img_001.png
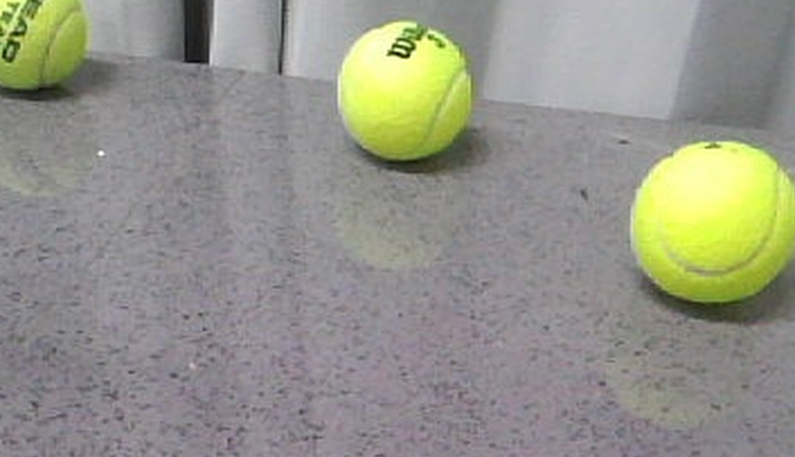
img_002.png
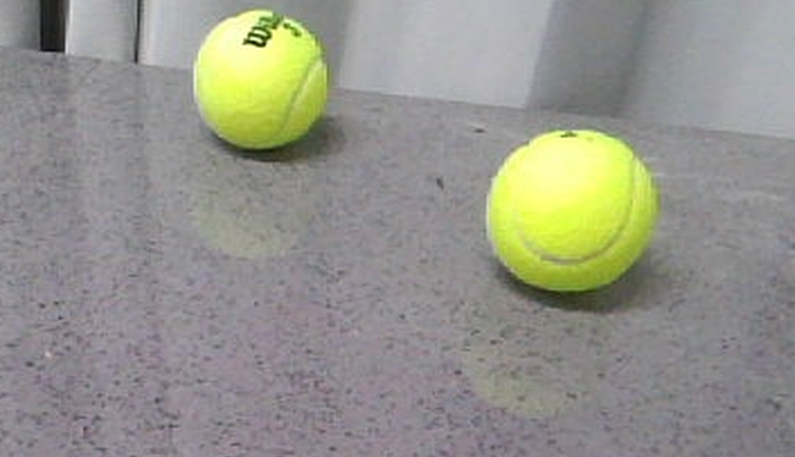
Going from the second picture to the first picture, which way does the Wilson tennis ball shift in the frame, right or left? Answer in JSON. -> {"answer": "right"}
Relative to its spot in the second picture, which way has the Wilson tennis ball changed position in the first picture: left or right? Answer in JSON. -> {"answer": "right"}
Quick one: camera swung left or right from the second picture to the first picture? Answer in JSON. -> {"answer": "left"}
